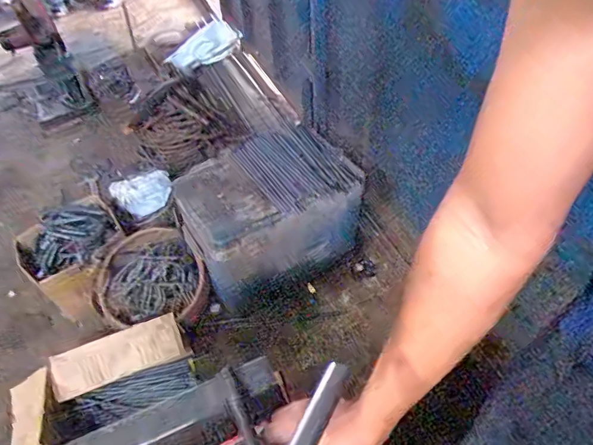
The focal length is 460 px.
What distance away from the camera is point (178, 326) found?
4.174ft

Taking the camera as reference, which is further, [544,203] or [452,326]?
[452,326]

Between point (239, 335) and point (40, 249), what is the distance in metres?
0.64

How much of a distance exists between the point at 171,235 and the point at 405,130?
76.6 centimetres

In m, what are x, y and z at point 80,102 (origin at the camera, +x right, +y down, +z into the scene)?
(-1.059, -0.587, 2.231)

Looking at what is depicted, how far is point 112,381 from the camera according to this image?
1.18 metres

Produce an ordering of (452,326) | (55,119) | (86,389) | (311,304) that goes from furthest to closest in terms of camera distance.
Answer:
(55,119) → (311,304) → (86,389) → (452,326)

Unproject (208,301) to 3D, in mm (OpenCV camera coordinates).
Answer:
(-252, 228, 1311)

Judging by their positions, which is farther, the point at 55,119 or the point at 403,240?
the point at 55,119

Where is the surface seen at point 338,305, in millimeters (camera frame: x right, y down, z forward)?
(134, 266, 1461)

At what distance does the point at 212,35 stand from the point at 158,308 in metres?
1.97

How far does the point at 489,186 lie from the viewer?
33.5cm

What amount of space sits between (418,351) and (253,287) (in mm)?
940

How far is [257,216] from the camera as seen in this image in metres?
1.18

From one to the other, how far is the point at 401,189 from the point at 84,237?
38.85 inches

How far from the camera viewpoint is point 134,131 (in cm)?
194.8

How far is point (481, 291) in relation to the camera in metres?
0.35

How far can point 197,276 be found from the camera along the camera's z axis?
1.33 meters

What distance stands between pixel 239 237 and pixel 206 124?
40.99 inches

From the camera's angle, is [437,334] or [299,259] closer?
[437,334]

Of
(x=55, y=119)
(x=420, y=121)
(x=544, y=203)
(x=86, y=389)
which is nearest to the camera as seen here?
(x=544, y=203)

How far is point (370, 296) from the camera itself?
1504 mm

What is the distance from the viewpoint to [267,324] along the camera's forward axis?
1.38 m
